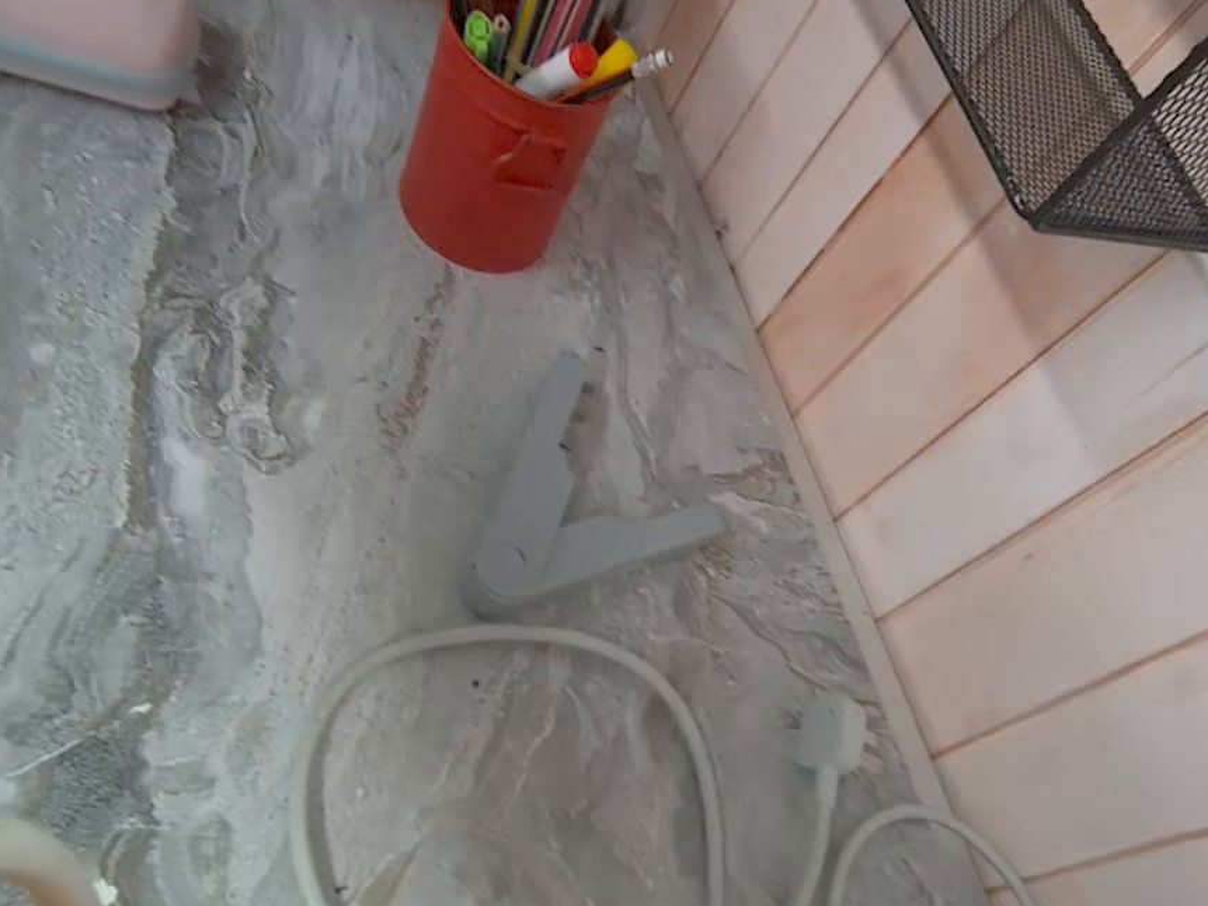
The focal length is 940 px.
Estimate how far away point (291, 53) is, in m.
0.549
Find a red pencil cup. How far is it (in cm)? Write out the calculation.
Position in the image: (500, 150)
Opposite edges: (417, 122), (570, 195)
Size in the image = sqrt((570 - 417)^2 + (195 - 122)^2) = 170 px
True size ≈ 8.5 cm
Depth = focal length * true size / size in the image = 940 * 8.5 / 170 = 47.0 cm
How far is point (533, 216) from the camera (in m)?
0.505
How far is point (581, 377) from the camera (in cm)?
49.0
